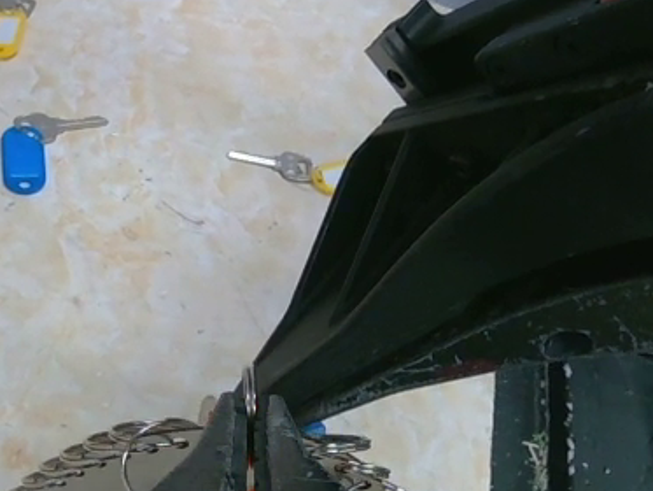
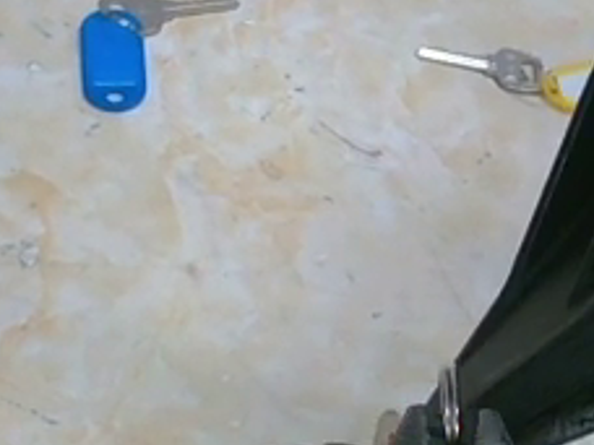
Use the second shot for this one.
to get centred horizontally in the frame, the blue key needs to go right.
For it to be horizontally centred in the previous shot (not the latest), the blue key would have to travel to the right.
